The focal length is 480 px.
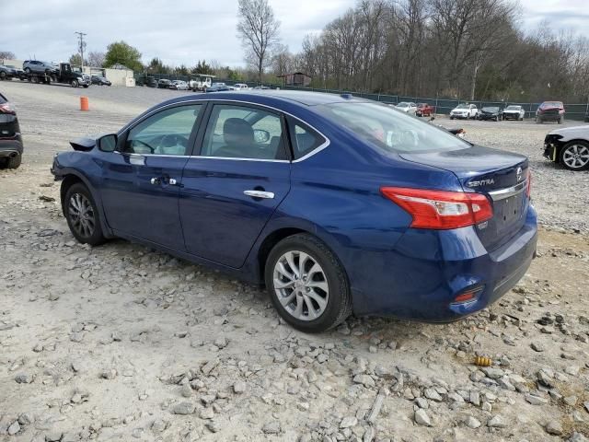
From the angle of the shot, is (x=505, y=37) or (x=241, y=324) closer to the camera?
(x=241, y=324)

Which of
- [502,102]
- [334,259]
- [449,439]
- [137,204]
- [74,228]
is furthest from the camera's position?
[502,102]

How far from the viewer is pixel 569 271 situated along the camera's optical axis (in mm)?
4750

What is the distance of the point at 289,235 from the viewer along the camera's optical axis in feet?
11.1

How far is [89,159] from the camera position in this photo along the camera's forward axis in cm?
477

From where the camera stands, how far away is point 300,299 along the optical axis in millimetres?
3377

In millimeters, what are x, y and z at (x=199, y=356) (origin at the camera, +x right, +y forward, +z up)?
(-624, 3172, -890)

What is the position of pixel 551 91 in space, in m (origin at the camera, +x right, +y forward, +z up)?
(36.18, 68.06, 18.19)

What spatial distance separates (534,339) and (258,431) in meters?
2.15

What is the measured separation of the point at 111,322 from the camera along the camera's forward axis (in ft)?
11.7

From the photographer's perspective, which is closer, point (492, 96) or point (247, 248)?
point (247, 248)

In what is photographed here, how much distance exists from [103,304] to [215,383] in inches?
57.1

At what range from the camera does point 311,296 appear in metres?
3.31

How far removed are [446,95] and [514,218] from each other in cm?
7657

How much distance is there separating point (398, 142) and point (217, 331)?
1863 mm

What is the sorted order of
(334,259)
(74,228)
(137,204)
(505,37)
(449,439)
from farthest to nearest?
(505,37) → (74,228) → (137,204) → (334,259) → (449,439)

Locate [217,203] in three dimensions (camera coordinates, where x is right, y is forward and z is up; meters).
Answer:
(-0.58, 3.64, 0.13)

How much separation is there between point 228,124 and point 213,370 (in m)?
1.85

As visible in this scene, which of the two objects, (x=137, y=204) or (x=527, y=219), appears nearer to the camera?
(x=527, y=219)

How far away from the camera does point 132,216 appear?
4.39 metres

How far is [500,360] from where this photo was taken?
10.5 feet

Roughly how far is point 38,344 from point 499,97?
80.7m

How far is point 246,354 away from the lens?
3205mm
